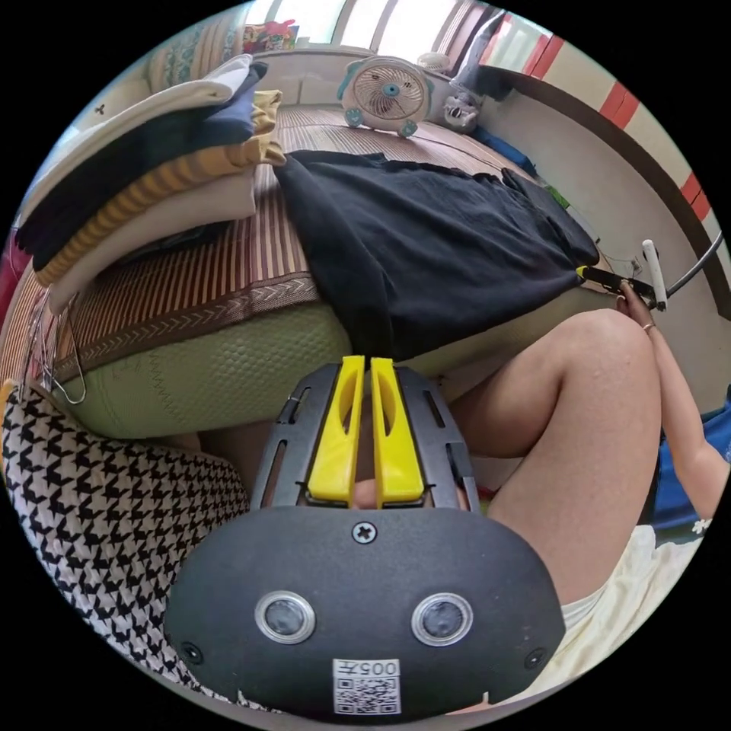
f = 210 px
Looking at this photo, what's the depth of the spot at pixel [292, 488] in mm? 61
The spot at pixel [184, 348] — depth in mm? 158
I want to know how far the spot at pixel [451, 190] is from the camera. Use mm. 304
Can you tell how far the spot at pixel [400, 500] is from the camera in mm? 63
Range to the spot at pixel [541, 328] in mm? 349
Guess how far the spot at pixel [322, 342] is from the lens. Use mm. 197
